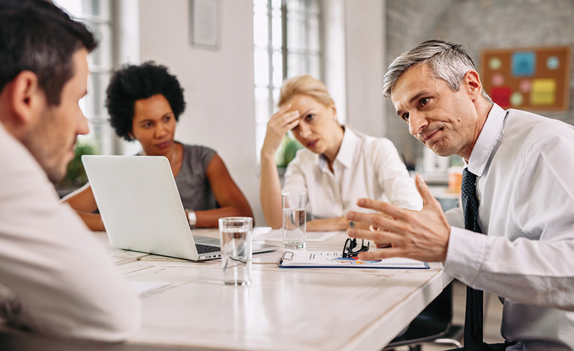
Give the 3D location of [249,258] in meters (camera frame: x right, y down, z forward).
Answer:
(-0.08, 0.17, 1.09)

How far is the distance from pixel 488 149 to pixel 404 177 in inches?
34.9

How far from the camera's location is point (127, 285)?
76cm

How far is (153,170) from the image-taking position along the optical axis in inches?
49.6

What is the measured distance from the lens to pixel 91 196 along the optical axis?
2148 mm

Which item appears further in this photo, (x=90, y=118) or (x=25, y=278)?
(x=90, y=118)

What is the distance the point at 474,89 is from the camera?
4.44ft

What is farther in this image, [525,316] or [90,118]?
[90,118]

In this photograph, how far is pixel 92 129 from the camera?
3.46 metres

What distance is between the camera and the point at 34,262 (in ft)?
2.18

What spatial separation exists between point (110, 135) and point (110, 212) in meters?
2.16

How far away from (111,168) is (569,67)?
728cm

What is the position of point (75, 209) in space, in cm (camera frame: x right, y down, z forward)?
(-85, 13, 213)

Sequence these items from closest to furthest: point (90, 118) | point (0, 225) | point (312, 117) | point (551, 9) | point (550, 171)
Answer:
point (0, 225) → point (550, 171) → point (312, 117) → point (90, 118) → point (551, 9)

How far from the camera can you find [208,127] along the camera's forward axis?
3.80 metres

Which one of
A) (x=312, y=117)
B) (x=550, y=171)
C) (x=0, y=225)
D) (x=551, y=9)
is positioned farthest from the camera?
(x=551, y=9)

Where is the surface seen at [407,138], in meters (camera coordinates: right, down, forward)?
(1.60, -0.49, 7.04)

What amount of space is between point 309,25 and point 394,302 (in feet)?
15.2

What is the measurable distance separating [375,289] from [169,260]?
1.93 feet

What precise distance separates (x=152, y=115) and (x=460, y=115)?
4.66 feet

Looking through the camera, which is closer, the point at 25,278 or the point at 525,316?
the point at 25,278

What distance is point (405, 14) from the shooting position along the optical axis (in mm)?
6438

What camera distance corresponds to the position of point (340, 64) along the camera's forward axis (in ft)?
17.4
